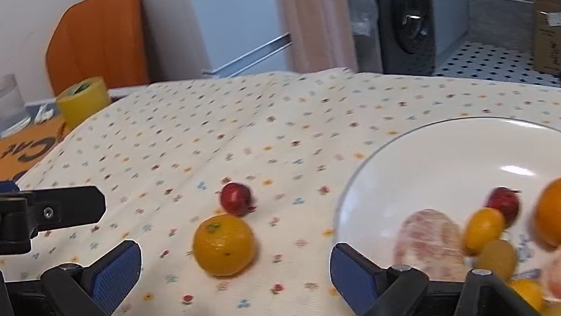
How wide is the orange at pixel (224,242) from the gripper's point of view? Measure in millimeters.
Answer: It's about 38 millimeters across.
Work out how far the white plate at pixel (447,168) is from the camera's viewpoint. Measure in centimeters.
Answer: The depth is 22.0 centimeters.
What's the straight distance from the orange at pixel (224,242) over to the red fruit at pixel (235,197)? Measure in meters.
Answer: My estimate is 0.055 meters.
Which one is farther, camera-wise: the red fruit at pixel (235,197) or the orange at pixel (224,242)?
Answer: Farther: the red fruit
